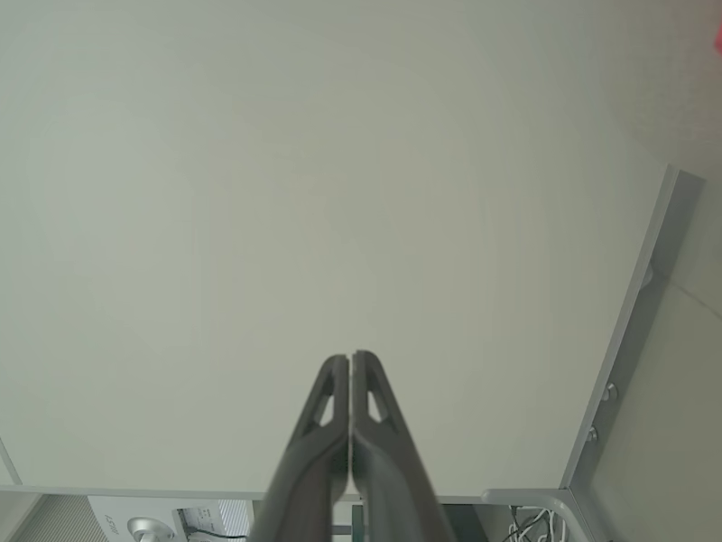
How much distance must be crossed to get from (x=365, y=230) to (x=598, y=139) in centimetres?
35.4

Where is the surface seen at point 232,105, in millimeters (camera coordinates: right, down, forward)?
(-175, -223, 628)

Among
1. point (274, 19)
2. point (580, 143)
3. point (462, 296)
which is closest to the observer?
point (274, 19)

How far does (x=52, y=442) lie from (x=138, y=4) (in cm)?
78.7

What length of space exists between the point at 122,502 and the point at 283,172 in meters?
1.07

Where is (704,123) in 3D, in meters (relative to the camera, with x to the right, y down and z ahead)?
(0.184, -0.079, 0.248)

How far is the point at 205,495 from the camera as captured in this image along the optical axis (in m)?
0.89

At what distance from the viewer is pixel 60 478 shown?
2.820 feet

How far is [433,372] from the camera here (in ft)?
2.59

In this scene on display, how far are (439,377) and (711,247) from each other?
0.46 meters

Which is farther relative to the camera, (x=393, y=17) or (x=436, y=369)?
(x=436, y=369)

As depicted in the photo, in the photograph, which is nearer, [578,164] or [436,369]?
[578,164]

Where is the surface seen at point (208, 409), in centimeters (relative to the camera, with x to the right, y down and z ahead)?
(-29.0, 26.2, 80.6)

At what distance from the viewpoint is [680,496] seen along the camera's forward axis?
66.8cm

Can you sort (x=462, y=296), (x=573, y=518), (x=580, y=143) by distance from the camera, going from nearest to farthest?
(x=580, y=143)
(x=462, y=296)
(x=573, y=518)

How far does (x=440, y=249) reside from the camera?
2.326 ft

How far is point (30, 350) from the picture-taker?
745mm

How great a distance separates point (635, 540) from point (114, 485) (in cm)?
103.8

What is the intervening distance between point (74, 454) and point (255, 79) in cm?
79.5

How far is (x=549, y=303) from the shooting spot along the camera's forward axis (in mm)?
745

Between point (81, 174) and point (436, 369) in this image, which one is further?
point (436, 369)

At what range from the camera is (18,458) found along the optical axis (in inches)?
32.85

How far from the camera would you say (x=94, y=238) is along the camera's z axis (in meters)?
0.68
